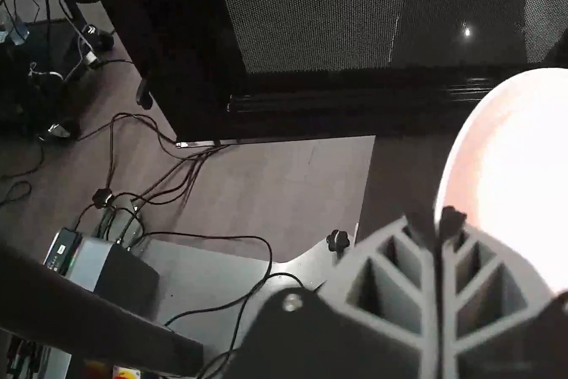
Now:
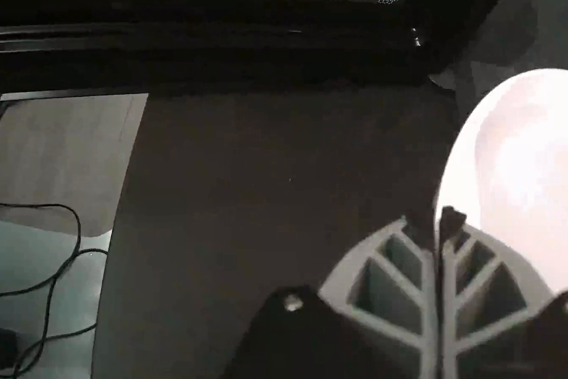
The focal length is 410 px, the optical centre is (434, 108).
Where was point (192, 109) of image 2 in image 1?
[405, 146]
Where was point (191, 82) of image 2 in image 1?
[405, 127]
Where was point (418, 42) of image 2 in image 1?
hidden
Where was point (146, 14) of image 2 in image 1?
[382, 83]
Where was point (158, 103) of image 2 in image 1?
[383, 142]
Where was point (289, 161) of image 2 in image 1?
hidden
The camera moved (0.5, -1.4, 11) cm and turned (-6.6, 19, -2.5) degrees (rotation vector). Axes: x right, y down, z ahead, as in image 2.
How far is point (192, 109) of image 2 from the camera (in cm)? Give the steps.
In image 1: (405, 146)
Lens distortion: too large to triangulate
Estimated depth ≈ 27.4 cm
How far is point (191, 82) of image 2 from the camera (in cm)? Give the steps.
In image 1: (405, 127)
Lens distortion: too large to triangulate
Estimated depth ≈ 26.6 cm
